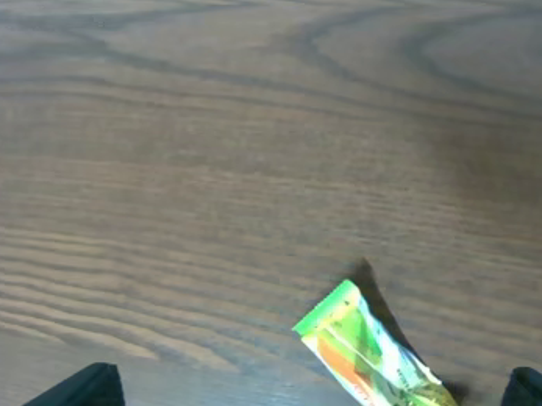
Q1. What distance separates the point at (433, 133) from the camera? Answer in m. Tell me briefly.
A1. The z-distance from the camera to the point at (433, 133) is 0.357 m.

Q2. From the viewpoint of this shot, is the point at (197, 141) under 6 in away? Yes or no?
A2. No.

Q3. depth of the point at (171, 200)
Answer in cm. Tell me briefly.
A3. In camera coordinates, the point at (171, 200) has a depth of 39.2 cm.

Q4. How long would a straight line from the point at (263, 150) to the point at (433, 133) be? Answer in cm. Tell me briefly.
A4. distance from the point at (263, 150) to the point at (433, 133) is roughly 12.5 cm

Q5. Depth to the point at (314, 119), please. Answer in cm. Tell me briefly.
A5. From the viewpoint of this photo, the point at (314, 119) is 38.2 cm away.

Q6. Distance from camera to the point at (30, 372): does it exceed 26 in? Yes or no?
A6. No.

